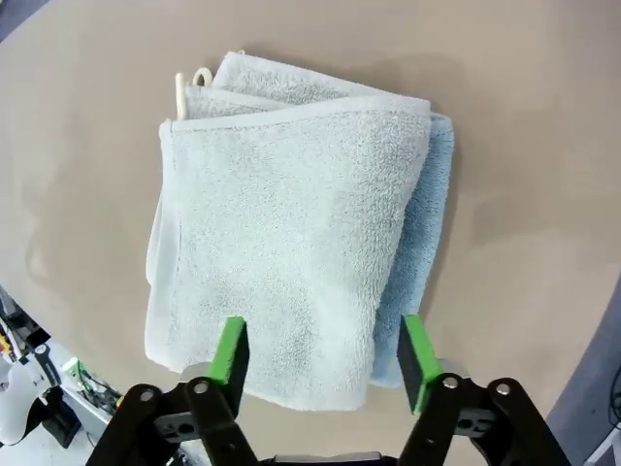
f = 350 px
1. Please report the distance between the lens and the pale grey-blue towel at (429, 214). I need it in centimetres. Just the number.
18.0
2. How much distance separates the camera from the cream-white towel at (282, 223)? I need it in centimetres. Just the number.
20.3
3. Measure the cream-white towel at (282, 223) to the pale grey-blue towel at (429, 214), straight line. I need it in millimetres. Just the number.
83
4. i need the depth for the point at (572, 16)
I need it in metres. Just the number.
0.124
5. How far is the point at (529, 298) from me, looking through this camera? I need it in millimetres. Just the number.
190
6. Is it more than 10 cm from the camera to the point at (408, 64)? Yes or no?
yes
